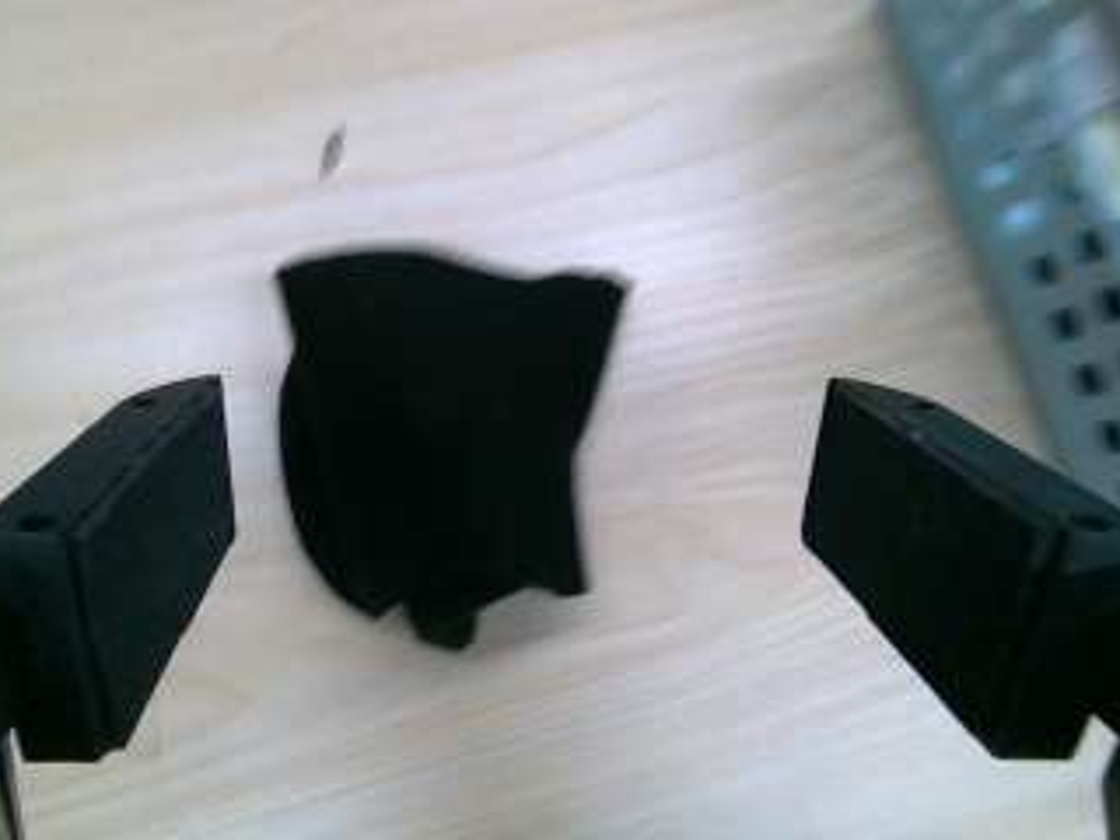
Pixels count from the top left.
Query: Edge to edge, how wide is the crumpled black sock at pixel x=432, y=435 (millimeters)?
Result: 79 millimeters.
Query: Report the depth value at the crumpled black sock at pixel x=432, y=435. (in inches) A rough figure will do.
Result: 8 inches.
